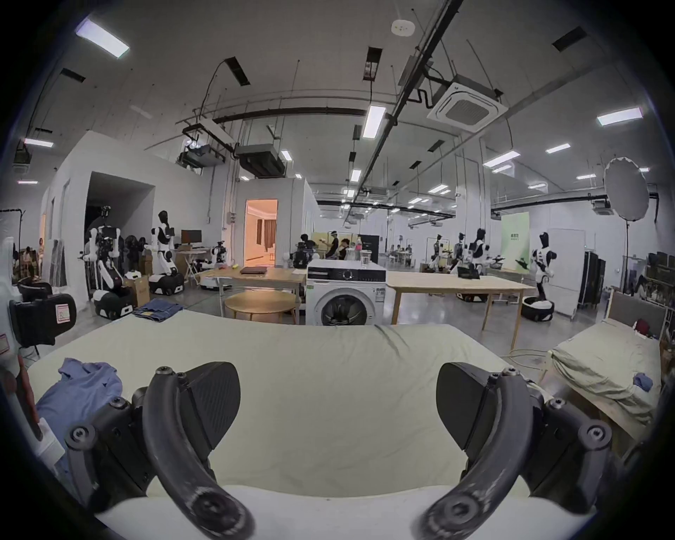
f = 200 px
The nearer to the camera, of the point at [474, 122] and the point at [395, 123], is the point at [474, 122].
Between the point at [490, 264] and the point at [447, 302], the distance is 1.3 m.
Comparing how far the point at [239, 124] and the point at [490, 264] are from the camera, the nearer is the point at [490, 264].
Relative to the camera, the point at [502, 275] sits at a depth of 3.5 m.
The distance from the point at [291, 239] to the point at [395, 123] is 4.5 m.
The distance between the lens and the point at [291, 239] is 6.3 m.
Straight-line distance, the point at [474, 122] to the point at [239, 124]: 6.1 m.
